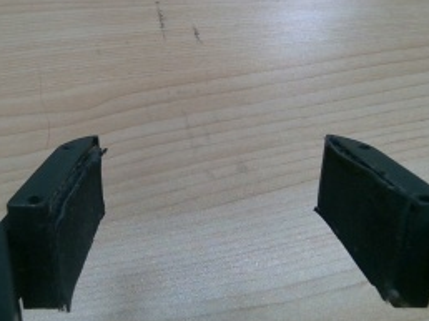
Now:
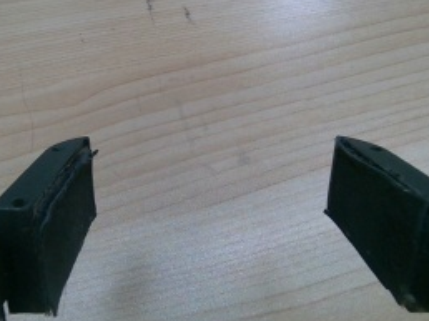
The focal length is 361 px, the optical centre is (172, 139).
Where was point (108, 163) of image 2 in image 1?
[117, 164]
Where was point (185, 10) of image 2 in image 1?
[194, 30]
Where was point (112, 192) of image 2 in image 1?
[120, 189]
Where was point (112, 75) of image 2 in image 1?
[124, 84]
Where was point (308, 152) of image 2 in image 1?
[300, 165]
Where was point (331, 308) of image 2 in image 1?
[315, 305]
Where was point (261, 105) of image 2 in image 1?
[260, 120]
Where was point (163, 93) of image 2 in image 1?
[171, 104]
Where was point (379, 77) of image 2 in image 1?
[369, 102]
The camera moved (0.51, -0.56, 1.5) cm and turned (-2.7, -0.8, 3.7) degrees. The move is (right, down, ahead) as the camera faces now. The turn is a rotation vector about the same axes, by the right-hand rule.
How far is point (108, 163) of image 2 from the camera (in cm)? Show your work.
Match in image 1: (117, 164)
Lens distortion: small
Corrected for the turn = (117, 164) rotated by (2.7, 0.8, -3.7) degrees = (123, 150)
Shift in x = 123 - 108 = 15 px
Pixels from centre = 123 - 172 = -49 px
Depth = (focal length * move right - pixels from centre * move ahead) / shift = (361 * 0.51 - (-49) * 1.5) / 15 = (184.11 - (-73.5)) / 15 = 257.61 / 15 = 17.2 cm
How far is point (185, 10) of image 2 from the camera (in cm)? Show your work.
Match in image 1: (194, 30)
Lens distortion: small
Corrected for the turn = (194, 30) rotated by (2.7, 0.8, -3.7) degrees = (192, 10)
Shift in x = 192 - 185 = 7 px, too small to triangulate
Estimated depth: about 21.5 cm
